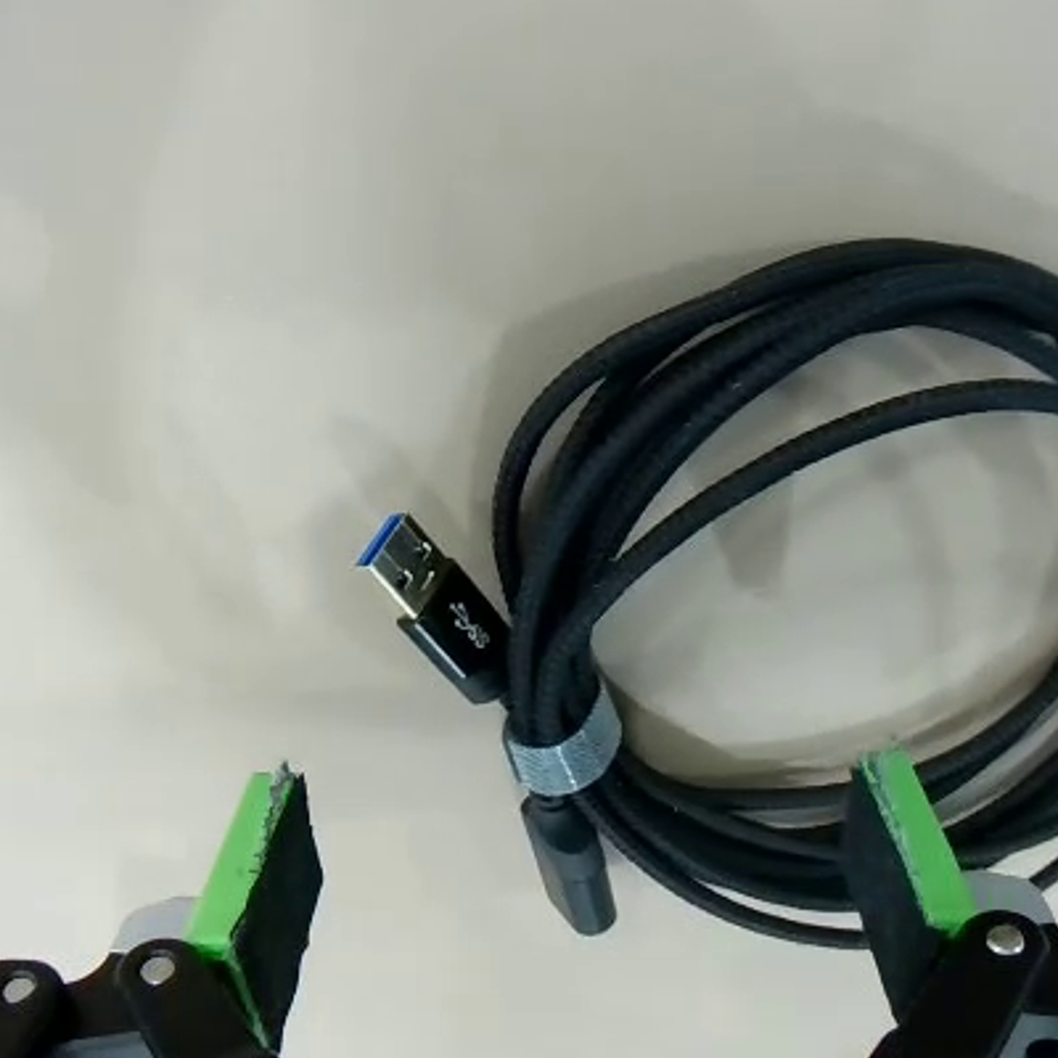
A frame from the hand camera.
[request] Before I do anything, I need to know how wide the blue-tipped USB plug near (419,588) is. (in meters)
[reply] 0.013 meters.
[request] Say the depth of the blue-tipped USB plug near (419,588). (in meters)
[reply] 0.146 meters.
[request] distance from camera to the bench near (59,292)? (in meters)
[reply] 0.137 meters.
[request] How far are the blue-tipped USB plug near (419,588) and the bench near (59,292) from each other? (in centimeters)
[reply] 7.7 centimeters.
